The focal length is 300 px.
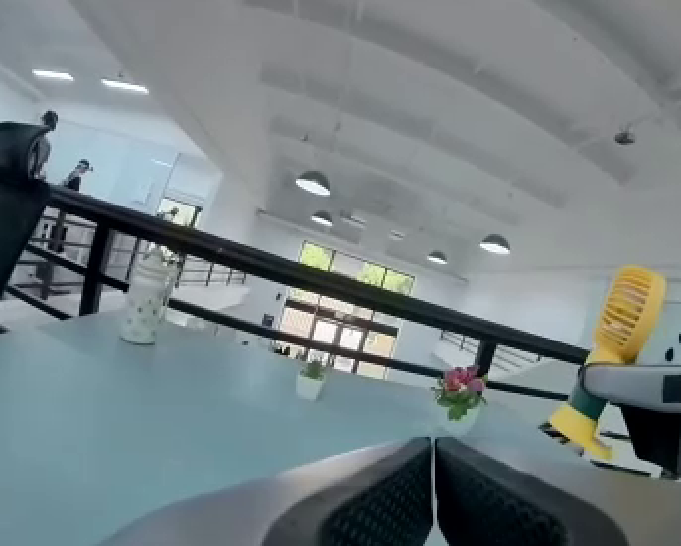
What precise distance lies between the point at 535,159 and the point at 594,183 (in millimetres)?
1066

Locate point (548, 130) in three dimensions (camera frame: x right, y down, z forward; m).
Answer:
(2.454, -1.856, 2.937)

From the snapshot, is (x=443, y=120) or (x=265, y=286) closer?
(x=443, y=120)

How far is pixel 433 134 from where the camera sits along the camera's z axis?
14.200 feet

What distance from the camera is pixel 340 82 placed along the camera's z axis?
13.133ft

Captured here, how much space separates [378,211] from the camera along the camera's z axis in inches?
260.94

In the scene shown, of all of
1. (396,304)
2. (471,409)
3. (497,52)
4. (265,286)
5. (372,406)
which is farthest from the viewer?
(265,286)

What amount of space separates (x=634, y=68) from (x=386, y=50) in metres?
2.602

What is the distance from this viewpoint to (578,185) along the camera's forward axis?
12.376 ft

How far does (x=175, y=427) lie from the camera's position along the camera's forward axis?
0.376 meters

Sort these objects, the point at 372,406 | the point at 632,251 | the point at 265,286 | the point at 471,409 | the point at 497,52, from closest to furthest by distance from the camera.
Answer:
the point at 471,409 → the point at 372,406 → the point at 497,52 → the point at 632,251 → the point at 265,286

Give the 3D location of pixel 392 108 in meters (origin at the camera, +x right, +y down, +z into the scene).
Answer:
(0.664, -2.468, 4.171)

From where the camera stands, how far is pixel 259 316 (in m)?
7.724

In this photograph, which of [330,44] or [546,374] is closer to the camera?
[546,374]

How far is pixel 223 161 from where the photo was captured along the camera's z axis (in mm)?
4642

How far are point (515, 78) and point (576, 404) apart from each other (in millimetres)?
3767

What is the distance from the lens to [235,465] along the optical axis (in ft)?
1.100

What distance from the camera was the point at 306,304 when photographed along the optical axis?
776.3 centimetres

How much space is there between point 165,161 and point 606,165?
700.8 cm

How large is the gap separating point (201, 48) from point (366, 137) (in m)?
2.866

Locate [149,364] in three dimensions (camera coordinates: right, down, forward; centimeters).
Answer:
(-36.5, 16.2, 53.8)

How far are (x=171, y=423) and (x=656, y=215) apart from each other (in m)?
5.304

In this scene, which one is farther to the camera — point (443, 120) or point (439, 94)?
point (443, 120)
